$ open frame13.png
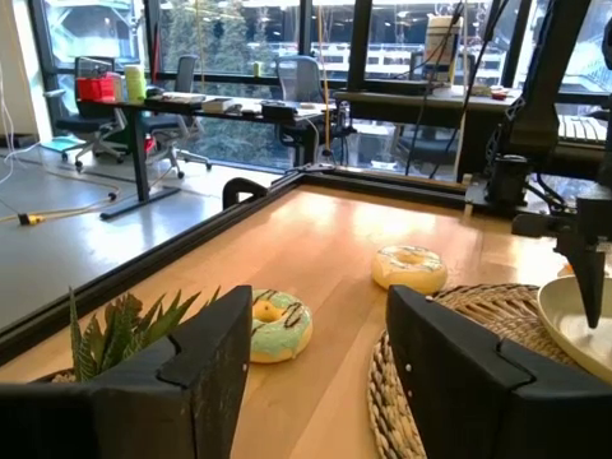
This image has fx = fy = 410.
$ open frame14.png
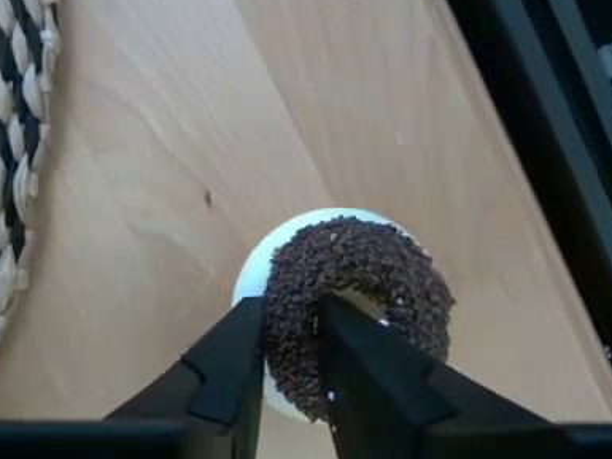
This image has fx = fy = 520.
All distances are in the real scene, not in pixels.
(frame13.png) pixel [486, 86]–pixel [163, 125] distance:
3.3 m
